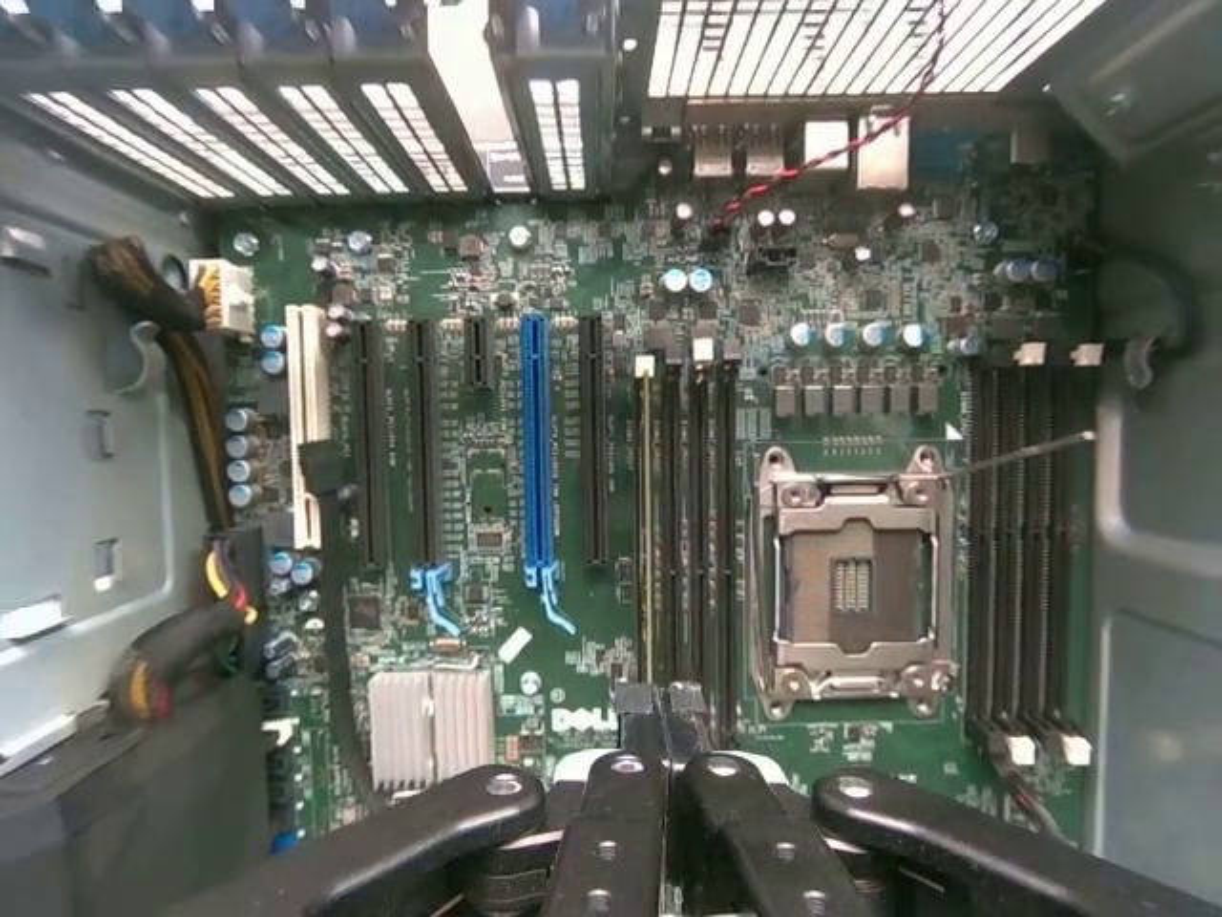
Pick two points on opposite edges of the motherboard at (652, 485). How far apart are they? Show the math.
True size: about 31.8 cm
Opposite edges: (233, 485), (1088, 487)
Apparent size = sqrt((1088 - 233)^2 + (487 - 485)^2) = 855 px
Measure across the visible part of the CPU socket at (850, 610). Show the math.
True size: about 8.4 cm
Opposite edges: (850, 474), (850, 698)
Apparent size = 698 - 474 = 224 px
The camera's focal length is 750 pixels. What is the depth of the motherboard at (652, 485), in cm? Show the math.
Depth = focal length * true size / apparent size = 750 * 31.8 / 855 = 27.9 cm
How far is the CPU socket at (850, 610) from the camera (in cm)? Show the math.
Depth = focal length * true size / apparent size = 750 * 8.4 / 224 = 28.1 cm
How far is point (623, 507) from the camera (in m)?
0.281
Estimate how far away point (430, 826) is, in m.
0.089
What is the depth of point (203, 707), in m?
0.226
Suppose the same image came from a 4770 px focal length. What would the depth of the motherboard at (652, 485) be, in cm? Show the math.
Depth = focal length * true size / apparent size = 4770 * 31.8 / 855 = 177.4 cm
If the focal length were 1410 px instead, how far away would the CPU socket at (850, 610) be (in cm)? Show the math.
Depth = focal length * true size / apparent size = 1410 * 8.4 / 224 = 52.9 cm
